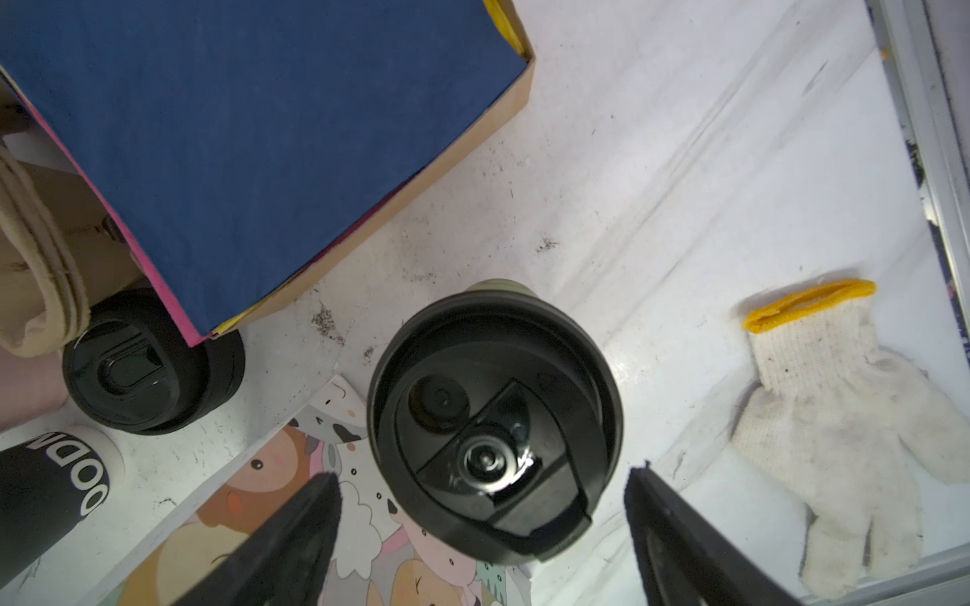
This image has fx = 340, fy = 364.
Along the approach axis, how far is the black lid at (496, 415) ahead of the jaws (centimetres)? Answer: ~1.0 centimetres
